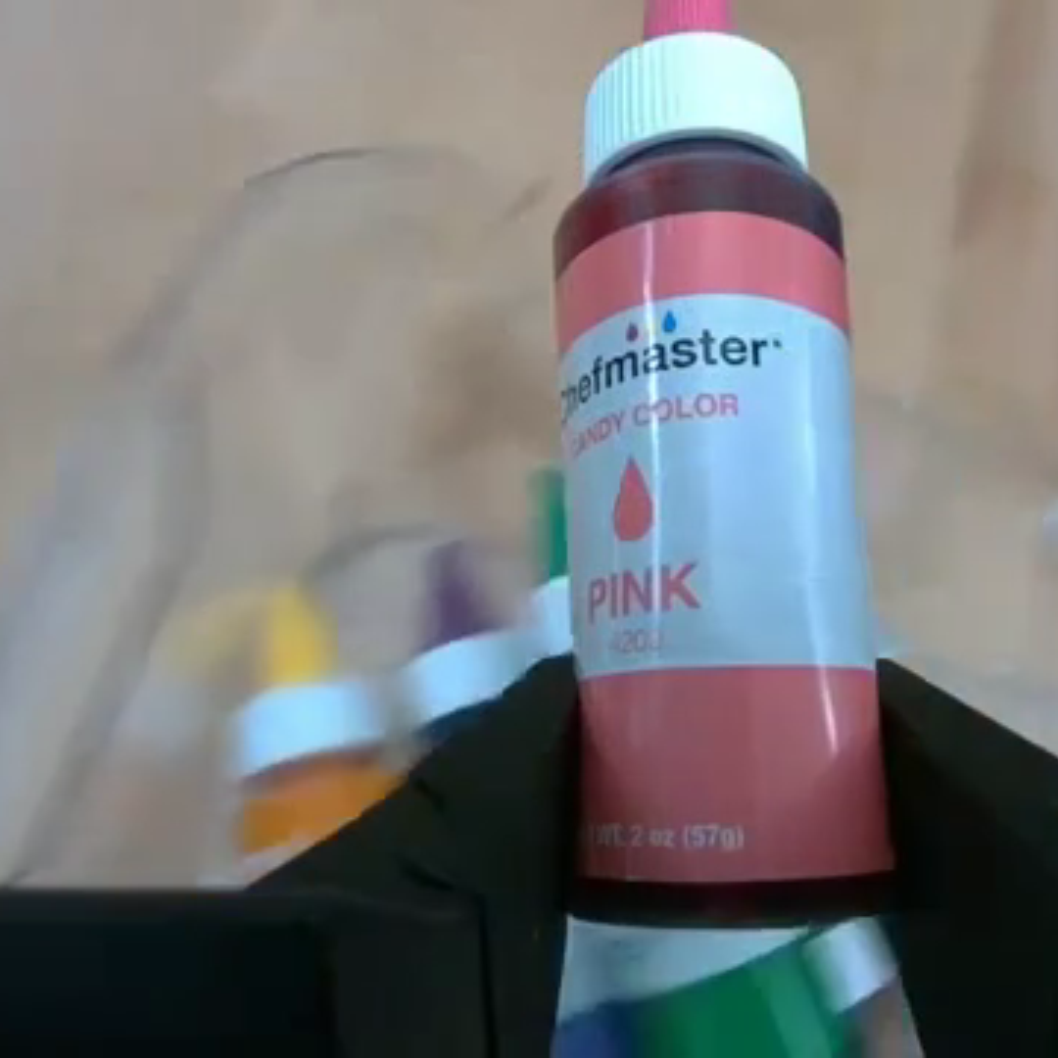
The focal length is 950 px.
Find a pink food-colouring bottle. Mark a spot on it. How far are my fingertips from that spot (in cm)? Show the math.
Where the fingertips would meet: at (717, 705), depth: about 11.0 cm
Pink food-colouring bottle: at (733, 803), depth: about 8.3 cm
Ahead = object depth - fingertip depth = 8.3 - 11.0 = -2.7 cm
Right of the fingertips: about -0.1 cm
Down from the fingertips: about 0.4 cm
Straight-line distance = sqrt(ahead^2 + right^2 + down^2) = sqrt((-2.7)^2 + (-0.1)^2 + 0.4^2) = 2.7 cm
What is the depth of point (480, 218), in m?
0.296
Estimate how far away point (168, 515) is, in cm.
22.7
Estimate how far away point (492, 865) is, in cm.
6.2
